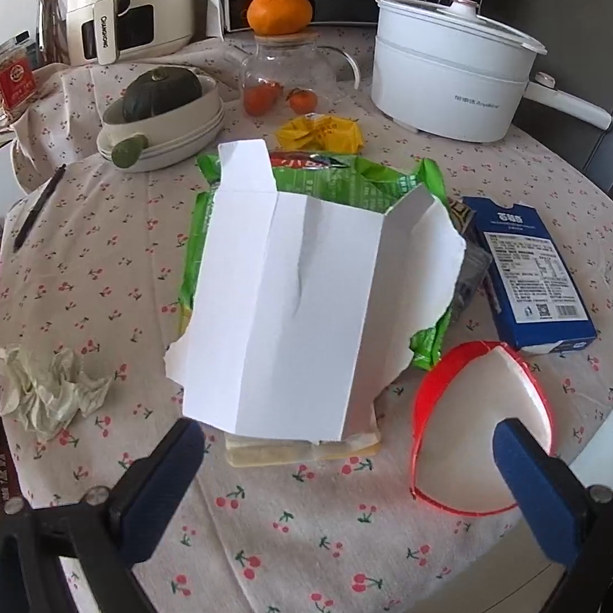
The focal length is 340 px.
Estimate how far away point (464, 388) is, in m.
0.23
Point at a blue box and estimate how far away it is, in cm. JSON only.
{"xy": [534, 265], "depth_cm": 26.5}
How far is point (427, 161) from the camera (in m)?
0.21
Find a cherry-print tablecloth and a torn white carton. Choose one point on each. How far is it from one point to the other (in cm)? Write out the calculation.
Cherry-print tablecloth: at (305, 538), depth ≈ 16.7 cm
Torn white carton: at (300, 309), depth ≈ 16.2 cm
Offset across the image ≈ 12.9 cm
Depth offset = 16.7 − 16.2 = 0.5 cm
Straight-line distance = √(offset across the image² + depth offset²) = √(12.9² + 0.5²) = 12.9 cm
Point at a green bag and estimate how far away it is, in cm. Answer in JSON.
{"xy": [361, 184], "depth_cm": 20.9}
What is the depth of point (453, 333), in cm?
25.4
